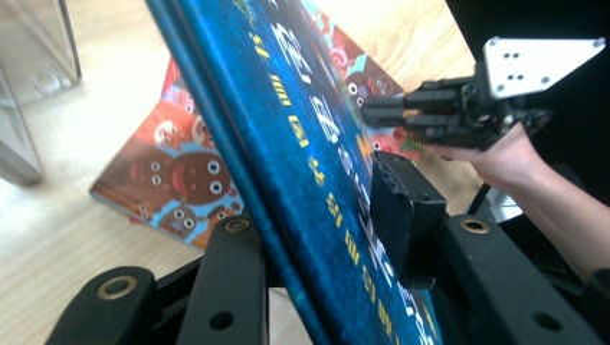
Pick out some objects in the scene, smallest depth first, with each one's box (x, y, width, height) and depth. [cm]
- clear acrylic holder: [0, 0, 81, 185]; 21.7 cm
- red cartoon book: [91, 60, 152, 189]; 22.9 cm

